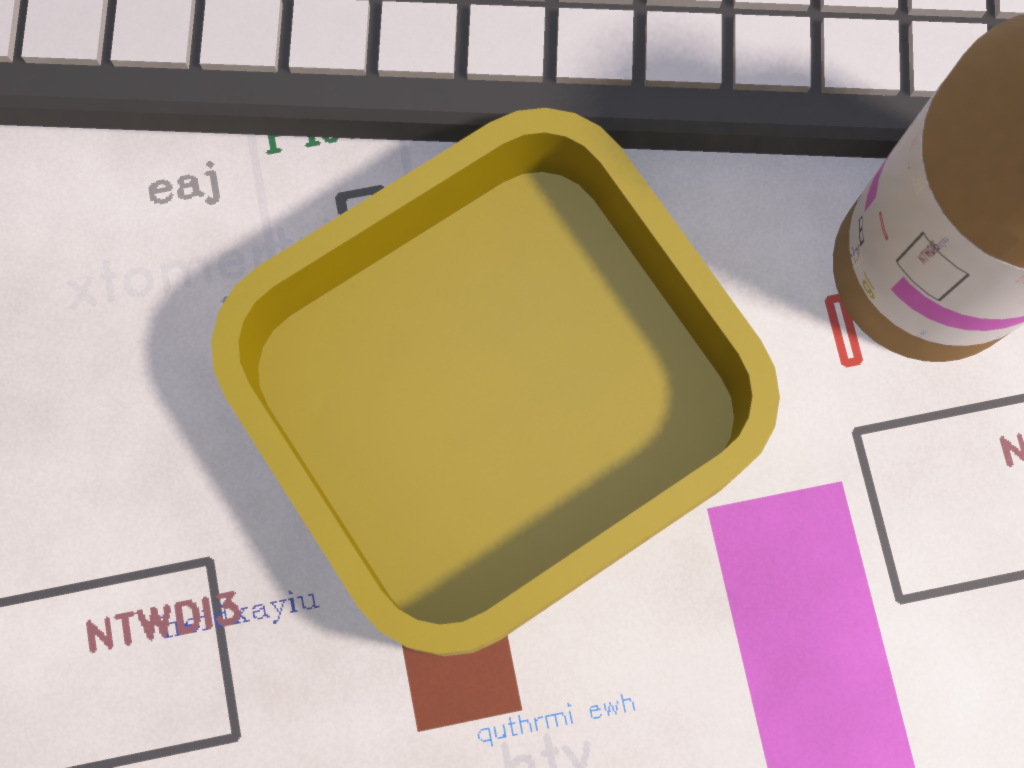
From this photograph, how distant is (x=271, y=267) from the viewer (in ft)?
0.883

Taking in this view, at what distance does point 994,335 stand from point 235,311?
0.152 meters

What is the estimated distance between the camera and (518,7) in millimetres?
290

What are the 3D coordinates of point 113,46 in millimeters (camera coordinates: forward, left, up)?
(288, 85, 72)

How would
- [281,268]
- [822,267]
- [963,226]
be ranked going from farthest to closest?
[822,267] → [281,268] → [963,226]

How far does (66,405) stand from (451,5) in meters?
0.119

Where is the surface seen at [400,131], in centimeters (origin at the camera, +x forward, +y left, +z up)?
(29.5, 2.4, 5.5)

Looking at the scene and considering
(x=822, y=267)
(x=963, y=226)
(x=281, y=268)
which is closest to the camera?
(x=963, y=226)

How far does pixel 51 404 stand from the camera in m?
0.288

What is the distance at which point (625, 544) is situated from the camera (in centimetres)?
25.8

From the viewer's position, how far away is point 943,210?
0.230 metres

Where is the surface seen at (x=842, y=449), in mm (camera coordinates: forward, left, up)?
(287, -70, -14)

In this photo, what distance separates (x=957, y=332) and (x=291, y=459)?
13.3cm

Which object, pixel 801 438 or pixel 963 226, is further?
pixel 801 438

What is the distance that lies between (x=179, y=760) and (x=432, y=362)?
0.096 metres

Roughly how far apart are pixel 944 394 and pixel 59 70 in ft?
0.664

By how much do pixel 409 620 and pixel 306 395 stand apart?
0.058 m

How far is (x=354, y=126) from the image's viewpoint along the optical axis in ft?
0.962

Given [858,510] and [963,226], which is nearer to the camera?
[963,226]

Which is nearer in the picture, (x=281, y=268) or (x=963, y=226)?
(x=963, y=226)

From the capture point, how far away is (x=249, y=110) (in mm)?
289

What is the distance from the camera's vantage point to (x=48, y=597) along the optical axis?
28.0 cm

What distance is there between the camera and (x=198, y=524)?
0.929 feet
